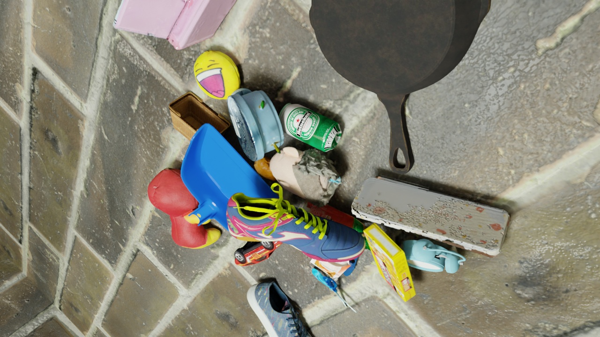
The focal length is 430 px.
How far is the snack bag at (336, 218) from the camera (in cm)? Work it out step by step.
Endpoints: (304, 203), (364, 227)
True size: about 11.7 cm
Size in the image = sqrt((364 - 304)^2 + (227 - 203)^2) = 65 px
Distance from the camera = focal length * true size / size in the image = 430 * 11.7 / 65 = 77.4 cm
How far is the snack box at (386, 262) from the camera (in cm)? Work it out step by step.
Endpoints: (374, 223), (406, 301)
True size: about 14.2 cm
Size in the image = sqrt((406 - 374)^2 + (301 - 223)^2) = 84 px
Distance from the camera = focal length * true size / size in the image = 430 * 14.2 / 84 = 72.7 cm
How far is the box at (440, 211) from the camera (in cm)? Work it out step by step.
Endpoints: (356, 194), (504, 236)
True size: about 23.6 cm
Size in the image = sqrt((504 - 356)^2 + (236 - 194)^2) = 154 px
Distance from the camera = focal length * true size / size in the image = 430 * 23.6 / 154 = 65.9 cm
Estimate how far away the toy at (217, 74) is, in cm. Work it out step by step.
Endpoints: (217, 50), (217, 99)
True size: about 8.7 cm
Size in the image = 99 - 50 = 49 px
Distance from the camera = focal length * true size / size in the image = 430 * 8.7 / 49 = 76.3 cm
